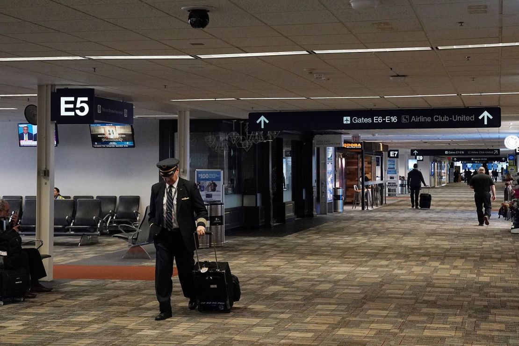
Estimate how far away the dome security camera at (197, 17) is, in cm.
520.3
